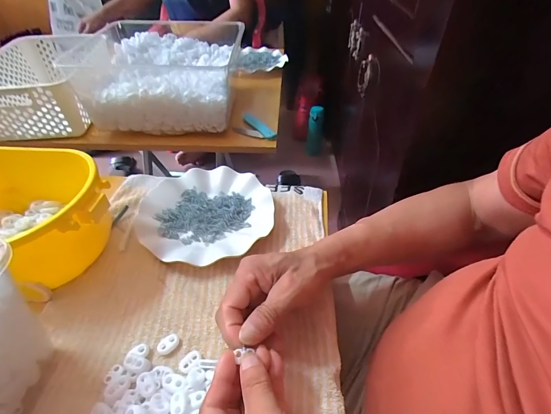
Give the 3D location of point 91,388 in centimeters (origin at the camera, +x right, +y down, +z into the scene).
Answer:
(-17.3, 17.0, 29.8)

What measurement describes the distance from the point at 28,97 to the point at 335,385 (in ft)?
2.151

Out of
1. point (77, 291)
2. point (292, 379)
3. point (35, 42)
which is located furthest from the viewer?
point (35, 42)

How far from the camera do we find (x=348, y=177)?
3.918 ft

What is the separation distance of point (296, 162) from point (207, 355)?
4.069 feet

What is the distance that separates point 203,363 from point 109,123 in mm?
493

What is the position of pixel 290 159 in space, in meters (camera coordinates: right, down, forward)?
(0.071, -0.225, 1.508)

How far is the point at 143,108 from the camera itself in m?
0.579

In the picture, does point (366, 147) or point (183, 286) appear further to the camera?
point (366, 147)

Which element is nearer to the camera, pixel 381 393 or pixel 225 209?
pixel 381 393

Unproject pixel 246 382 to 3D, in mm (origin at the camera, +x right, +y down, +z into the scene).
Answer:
(-21, 131, 239)

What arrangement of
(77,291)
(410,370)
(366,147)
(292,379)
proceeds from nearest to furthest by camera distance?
(410,370) < (292,379) < (77,291) < (366,147)

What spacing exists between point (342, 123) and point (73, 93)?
3.276 feet

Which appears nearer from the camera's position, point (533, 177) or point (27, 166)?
point (533, 177)

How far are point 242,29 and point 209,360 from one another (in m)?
0.673

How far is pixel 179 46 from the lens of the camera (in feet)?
2.392

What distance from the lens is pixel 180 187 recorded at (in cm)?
48.5

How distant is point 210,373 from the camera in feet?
0.987

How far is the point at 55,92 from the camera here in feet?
1.845

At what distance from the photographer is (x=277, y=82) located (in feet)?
2.766

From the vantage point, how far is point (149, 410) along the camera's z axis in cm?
27.2

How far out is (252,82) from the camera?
831mm

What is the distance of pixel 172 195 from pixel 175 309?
180 millimetres
